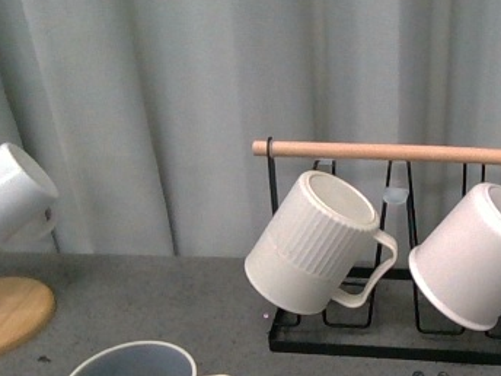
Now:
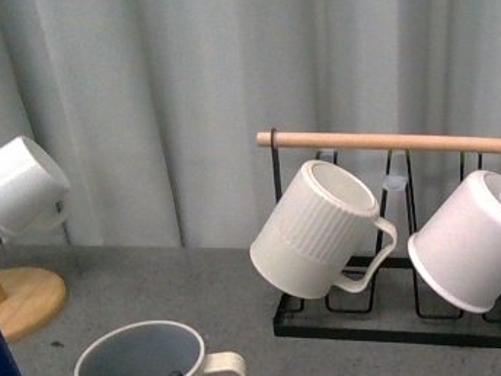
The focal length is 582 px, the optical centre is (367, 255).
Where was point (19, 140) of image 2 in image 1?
[5, 147]
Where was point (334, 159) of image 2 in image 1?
[332, 169]
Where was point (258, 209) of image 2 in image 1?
[254, 216]
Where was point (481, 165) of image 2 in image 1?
[484, 175]
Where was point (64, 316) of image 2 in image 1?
[52, 329]
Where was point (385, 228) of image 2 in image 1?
[385, 241]
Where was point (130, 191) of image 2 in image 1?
[121, 198]
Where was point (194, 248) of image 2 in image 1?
[187, 257]
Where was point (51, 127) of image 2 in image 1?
[39, 131]
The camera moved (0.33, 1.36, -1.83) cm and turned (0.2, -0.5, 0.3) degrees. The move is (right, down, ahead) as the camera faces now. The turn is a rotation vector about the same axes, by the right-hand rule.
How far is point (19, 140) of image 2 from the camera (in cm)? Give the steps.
In image 1: (5, 147)
Lens distortion: too large to triangulate
Depth ≈ 53.3 cm
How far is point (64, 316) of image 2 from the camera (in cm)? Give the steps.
In image 1: (52, 329)
Lens distortion: small
Corrected for the turn = (52, 329) rotated by (-0.2, 0.5, -0.3) degrees = (59, 332)
Disparity in y = 332 - 316 = 16 px
Pixels from centre = 332 - 255 = 77 px
Depth = (focal length * move down - pixels from centre * move ahead) / disparity = (582 * 1.36 - 77 * (-1.83)) / 16 = (791.52 - (-140.91)) / 16 = 932.43 / 16 = 58.3 cm
